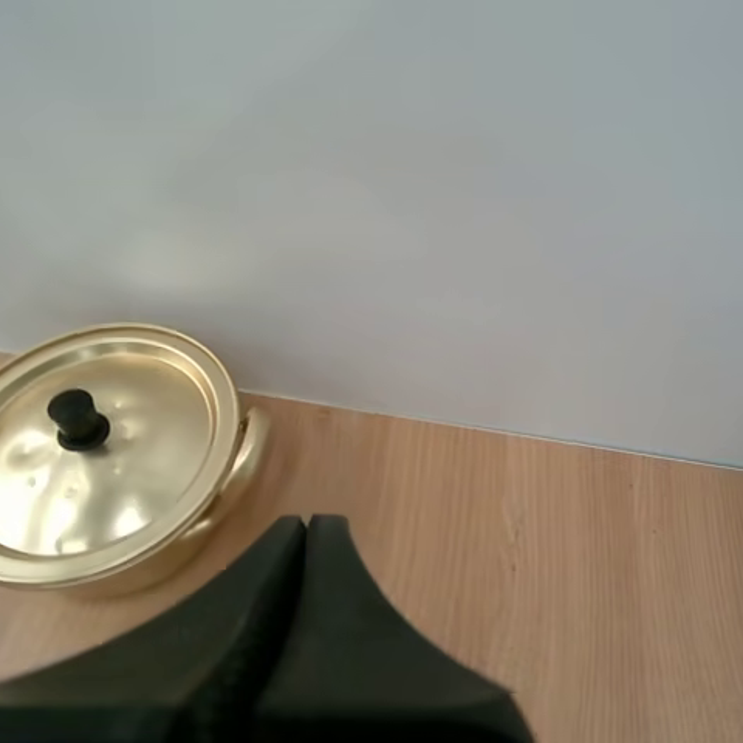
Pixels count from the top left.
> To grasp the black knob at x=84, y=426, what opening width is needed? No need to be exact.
2 cm
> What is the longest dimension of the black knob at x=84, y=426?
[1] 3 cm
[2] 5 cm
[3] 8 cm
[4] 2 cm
1
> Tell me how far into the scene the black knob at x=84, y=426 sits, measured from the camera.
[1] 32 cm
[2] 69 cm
1
